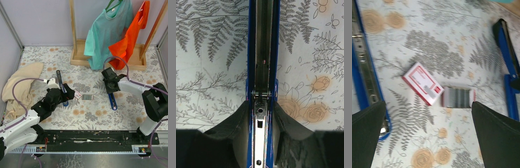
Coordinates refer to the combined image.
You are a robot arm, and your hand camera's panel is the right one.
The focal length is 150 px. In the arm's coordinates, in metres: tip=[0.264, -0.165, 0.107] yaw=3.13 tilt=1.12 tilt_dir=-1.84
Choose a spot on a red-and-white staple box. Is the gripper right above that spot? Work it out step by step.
Red-and-white staple box: at (423, 83)
Where the gripper would land: (399, 107)
Error right in the image ≈ 0.036 m
Error up in the image ≈ 0.040 m
Image right, in the arm's axes = (cos(yaw), sin(yaw)) = (cos(3.13), sin(3.13)) = (-1.000, 0.012)
Image up, in the arm's axes = (-sin(yaw), cos(yaw)) = (-0.012, -1.000)
Move = error right × image right + error up × image up = 0.036 × (-1.000, 0.012) + 0.040 × (-0.012, -1.000) = (-0.036, -0.040) m
Target = tip + move = (0.264, -0.165) + (-0.036, -0.040) = (0.228, -0.205) m
Length of the move = √((-0.036)² + (-0.040)²) = 0.054 m
Lined up (within 0.02 m)? 0.054 ≥ 0.02, so no
